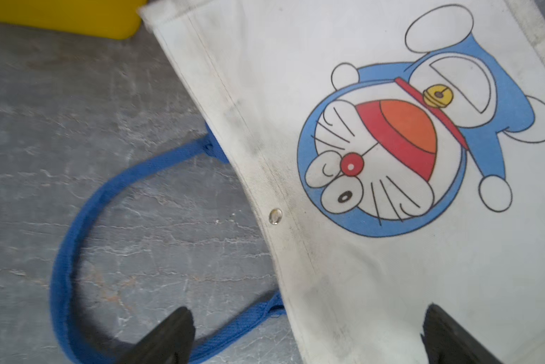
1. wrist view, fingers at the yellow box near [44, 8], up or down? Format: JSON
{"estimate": "up"}
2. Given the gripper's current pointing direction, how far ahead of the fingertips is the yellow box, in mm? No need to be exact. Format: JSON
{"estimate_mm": 166}
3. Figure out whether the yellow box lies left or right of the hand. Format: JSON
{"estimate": "left"}
